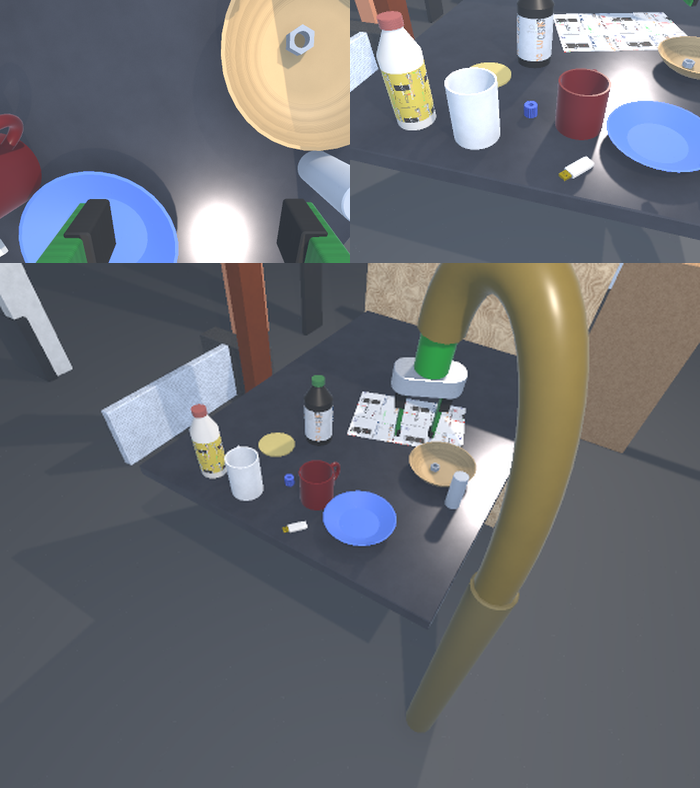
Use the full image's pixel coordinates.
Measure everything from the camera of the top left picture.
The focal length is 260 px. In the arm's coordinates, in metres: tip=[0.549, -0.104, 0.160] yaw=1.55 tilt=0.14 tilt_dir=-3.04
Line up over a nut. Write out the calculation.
Nut: at (307, 40)
Where the gripper would land: (200, 137)
Error right in the picture ≈ 0.087 m
Error up in the picture ≈ 0.082 m
Picture right, in the arm's axes = (cos(yaw), sin(yaw)) = (cos(1.55), sin(1.55)) = (0.021, 1.000)
Picture up, in the arm's axes = (-sin(yaw), cos(yaw)) = (-1.000, 0.021)
Move = error right * picture right + error up * picture up = 0.087 * (0.021, 1.000) + 0.082 * (-1.000, 0.021) = (-0.080, 0.089) m
Target = tip + move = (0.549, -0.104) + (-0.080, 0.089) = (0.469, -0.015) m
Distance to move = sqrt((-0.080)^2 + 0.089^2) = 0.120 m
Lined up before moving (within 0.02 m)? 0.120 >= 0.02, so no
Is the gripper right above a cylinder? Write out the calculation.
Cylinder: at (346, 187)
Where the gripper would land: (200, 137)
Error right in the picture ≈ 0.096 m
Error up in the picture ≈ -0.018 m
Picture right, in the arm's axes = (cos(yaw), sin(yaw)) = (cos(1.55), sin(1.55)) = (0.021, 1.000)
Picture up, in the arm's axes = (-sin(yaw), cos(yaw)) = (-1.000, 0.021)
Move = error right * picture right + error up * picture up = 0.096 * (0.021, 1.000) + (-0.018) * (-1.000, 0.021) = (0.020, 0.096) m
Target = tip + move = (0.549, -0.104) + (0.020, 0.096) = (0.569, -0.008) m
Distance to move = sqrt(0.020^2 + 0.096^2) = 0.098 m
Lined up (within 0.02 m)? 0.098 >= 0.02, so no
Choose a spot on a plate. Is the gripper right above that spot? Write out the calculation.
Plate: at (134, 230)
Where the gripper would land: (200, 137)
Error right in the picture ≈ -0.066 m
Error up in the picture ≈ -0.094 m
Picture right, in the arm's axes = (cos(yaw), sin(yaw)) = (cos(1.55), sin(1.55)) = (0.021, 1.000)
Picture up, in the arm's axes = (-sin(yaw), cos(yaw)) = (-1.000, 0.021)
Move = error right * picture right + error up * picture up = -0.066 * (0.021, 1.000) + (-0.094) * (-1.000, 0.021) = (0.093, -0.068) m
Target = tip + move = (0.549, -0.104) + (0.093, -0.068) = (0.642, -0.172) m
Distance to move = sqrt(0.093^2 + (-0.068)^2) = 0.115 m
Lined up (within 0.02 m)? 0.115 >= 0.02, so no
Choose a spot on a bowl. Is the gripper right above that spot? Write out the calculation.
Bowl: at (338, 63)
Where the gripper would land: (200, 137)
Error right in the picture ≈ 0.119 m
Error up in the picture ≈ 0.065 m
Picture right, in the arm's axes = (cos(yaw), sin(yaw)) = (cos(1.55), sin(1.55)) = (0.021, 1.000)
Picture up, in the arm's axes = (-sin(yaw), cos(yaw)) = (-1.000, 0.021)
Move = error right * picture right + error up * picture up = 0.119 * (0.021, 1.000) + 0.065 * (-1.000, 0.021) = (-0.063, 0.120) m
Target = tip + move = (0.549, -0.104) + (-0.063, 0.120) = (0.486, 0.016) m
Distance to move = sqrt((-0.063)^2 + 0.120^2) = 0.136 m
Lined up (within 0.02 m)? 0.136 >= 0.02, so no
